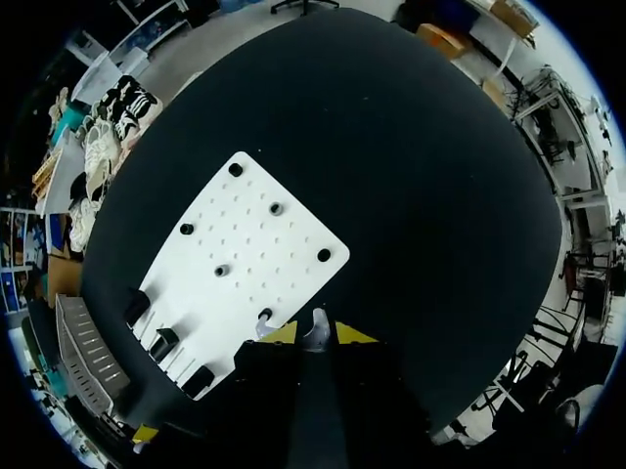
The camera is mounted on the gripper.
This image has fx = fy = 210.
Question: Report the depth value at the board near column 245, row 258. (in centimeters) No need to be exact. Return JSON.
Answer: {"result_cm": 19}

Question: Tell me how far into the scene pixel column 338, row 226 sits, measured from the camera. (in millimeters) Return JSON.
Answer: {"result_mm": 197}

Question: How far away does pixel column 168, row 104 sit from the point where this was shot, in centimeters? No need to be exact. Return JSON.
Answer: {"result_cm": 20}

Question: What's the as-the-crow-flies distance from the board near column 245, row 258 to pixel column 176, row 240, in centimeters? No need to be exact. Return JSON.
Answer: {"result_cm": 9}

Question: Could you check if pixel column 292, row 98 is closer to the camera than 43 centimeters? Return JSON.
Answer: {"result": true}

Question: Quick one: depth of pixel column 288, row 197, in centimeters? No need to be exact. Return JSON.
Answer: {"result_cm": 19}

